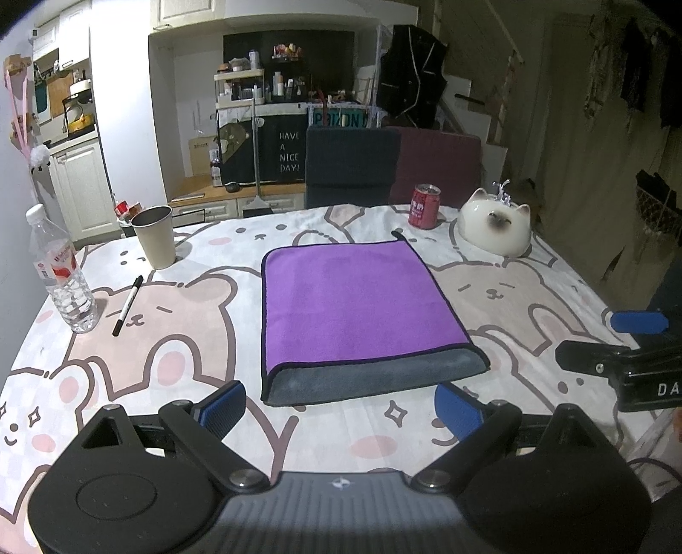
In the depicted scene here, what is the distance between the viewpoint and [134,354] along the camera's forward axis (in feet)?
1.268

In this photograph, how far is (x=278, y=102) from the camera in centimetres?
173.5

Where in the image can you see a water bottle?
(62, 277)

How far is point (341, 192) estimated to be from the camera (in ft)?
4.216

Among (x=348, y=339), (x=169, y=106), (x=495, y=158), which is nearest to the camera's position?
(x=348, y=339)

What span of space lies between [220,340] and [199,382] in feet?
0.244

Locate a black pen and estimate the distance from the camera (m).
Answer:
(128,305), 0.452 m

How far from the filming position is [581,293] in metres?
0.547

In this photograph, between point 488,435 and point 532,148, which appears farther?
point 532,148

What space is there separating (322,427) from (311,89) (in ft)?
7.292

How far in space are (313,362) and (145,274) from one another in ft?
1.274

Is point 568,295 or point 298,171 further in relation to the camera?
point 298,171

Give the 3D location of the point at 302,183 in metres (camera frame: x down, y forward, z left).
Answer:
(-0.901, 2.122, 0.264)

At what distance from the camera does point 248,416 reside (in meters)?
0.339

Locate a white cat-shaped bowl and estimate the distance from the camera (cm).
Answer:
[497, 228], 59.4 cm

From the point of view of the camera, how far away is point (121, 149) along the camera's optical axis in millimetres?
1543

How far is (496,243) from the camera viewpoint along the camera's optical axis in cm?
61.1

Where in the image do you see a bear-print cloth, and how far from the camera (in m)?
(171, 341), 0.409 m

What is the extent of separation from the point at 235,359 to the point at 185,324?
0.369 feet

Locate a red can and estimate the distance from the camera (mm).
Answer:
(424, 207), 647 mm

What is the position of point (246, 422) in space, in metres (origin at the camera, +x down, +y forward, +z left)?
(0.126, 0.333, 0.106)

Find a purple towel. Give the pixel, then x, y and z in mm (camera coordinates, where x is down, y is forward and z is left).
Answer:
(354, 307), at (-5, 478, -21)

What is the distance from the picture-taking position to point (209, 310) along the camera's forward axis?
0.462 m
